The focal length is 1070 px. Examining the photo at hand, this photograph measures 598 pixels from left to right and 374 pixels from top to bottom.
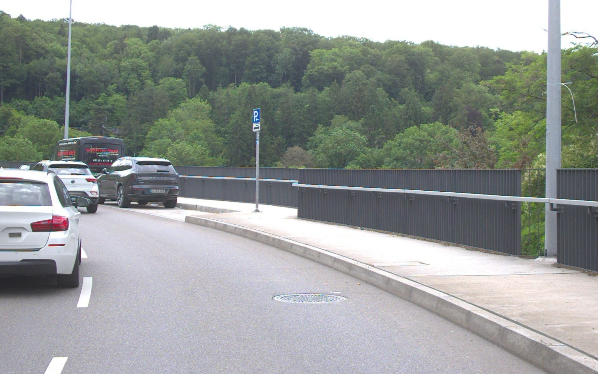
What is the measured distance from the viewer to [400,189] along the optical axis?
21829mm

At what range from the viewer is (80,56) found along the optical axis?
56.7 metres

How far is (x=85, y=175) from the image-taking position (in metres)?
31.3

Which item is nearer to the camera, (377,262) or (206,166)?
(377,262)

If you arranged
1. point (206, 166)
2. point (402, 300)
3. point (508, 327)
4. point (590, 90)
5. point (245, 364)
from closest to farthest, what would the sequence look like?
point (245, 364) < point (508, 327) < point (402, 300) < point (590, 90) < point (206, 166)

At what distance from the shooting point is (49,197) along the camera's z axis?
11.9 m

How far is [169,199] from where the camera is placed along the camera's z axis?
122ft

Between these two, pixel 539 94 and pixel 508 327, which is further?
pixel 539 94

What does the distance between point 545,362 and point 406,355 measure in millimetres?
1266

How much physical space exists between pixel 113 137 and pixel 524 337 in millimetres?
34895

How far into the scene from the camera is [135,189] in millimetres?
36414

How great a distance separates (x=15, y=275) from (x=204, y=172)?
32.5m

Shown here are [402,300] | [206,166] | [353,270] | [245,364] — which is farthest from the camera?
[206,166]

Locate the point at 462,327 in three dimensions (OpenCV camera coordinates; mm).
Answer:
(1574, 1367, 10162)

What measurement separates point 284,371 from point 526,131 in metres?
20.3

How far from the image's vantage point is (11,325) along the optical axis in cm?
1032

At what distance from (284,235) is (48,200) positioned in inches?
364

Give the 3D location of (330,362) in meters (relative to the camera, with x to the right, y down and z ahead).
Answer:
(0.27, 1.42, 8.50)

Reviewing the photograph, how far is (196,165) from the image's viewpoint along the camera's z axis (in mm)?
44578

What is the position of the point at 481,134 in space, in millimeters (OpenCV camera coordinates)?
(4526, -1188, 26162)

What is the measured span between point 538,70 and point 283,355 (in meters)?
19.3

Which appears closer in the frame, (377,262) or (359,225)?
(377,262)

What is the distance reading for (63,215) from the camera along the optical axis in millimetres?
11886
